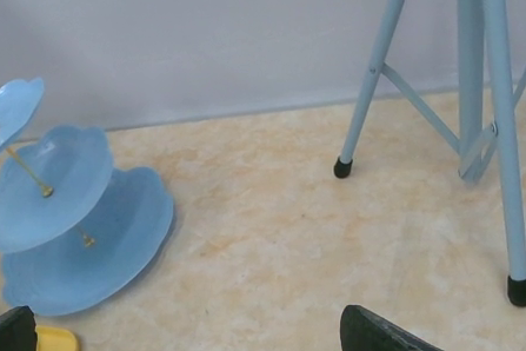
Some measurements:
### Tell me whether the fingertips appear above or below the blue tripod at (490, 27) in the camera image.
below

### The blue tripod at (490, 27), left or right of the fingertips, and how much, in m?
right 0.202 metres

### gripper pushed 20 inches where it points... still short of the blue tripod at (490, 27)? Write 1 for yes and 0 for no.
0

